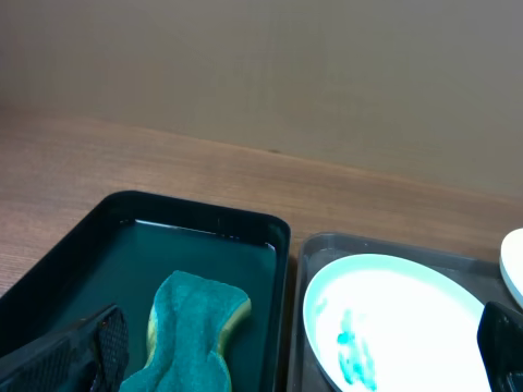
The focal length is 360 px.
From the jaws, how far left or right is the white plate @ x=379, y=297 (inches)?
3.0 inches right
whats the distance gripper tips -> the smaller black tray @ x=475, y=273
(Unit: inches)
about 15.6 inches
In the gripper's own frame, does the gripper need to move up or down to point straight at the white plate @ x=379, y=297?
down
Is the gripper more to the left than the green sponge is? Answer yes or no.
no
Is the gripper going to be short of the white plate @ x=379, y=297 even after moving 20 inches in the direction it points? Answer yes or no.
no
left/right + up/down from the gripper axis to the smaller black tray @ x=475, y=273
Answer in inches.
8.2 inches right and 7.8 inches down
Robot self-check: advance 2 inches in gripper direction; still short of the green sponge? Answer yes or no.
yes
